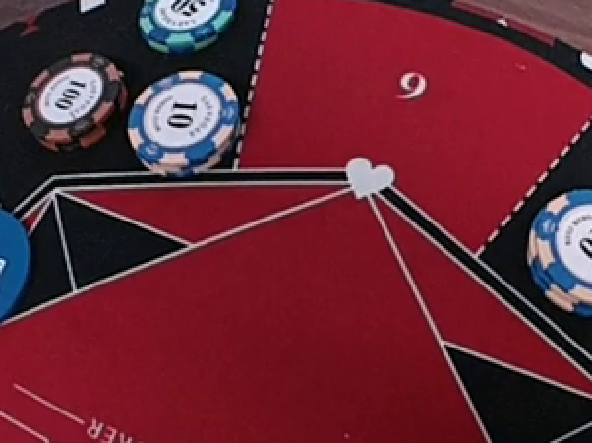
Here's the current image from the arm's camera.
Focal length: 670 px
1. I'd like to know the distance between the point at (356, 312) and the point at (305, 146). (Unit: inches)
2.5 in
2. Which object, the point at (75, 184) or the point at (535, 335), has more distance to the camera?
the point at (75, 184)
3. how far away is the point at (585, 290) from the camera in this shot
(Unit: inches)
7.4 in
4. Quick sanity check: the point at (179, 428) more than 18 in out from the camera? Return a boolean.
false
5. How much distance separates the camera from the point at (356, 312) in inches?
8.0 in
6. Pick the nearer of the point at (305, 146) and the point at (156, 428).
the point at (156, 428)
